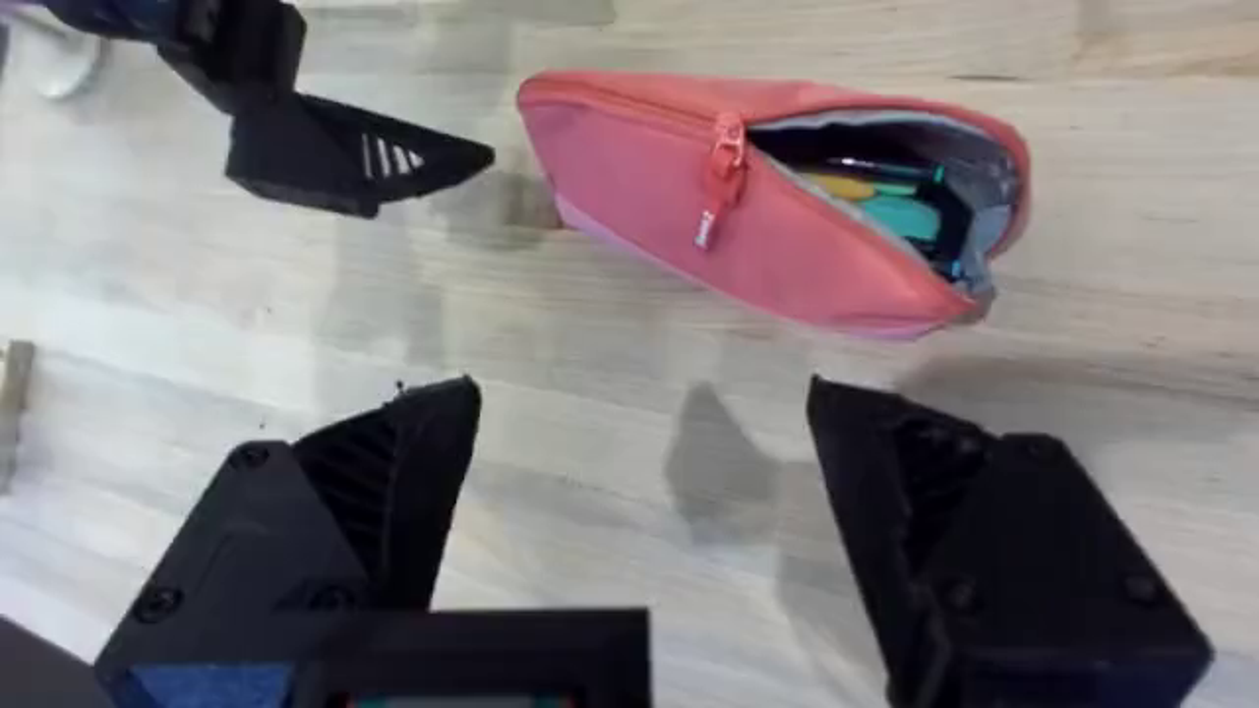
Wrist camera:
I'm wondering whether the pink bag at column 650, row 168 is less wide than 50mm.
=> No.
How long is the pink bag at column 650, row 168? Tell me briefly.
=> Best guess, 223mm.
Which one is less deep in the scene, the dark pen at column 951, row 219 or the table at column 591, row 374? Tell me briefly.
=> the dark pen
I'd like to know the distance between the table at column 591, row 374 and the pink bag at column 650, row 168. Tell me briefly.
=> Roughly 129mm.
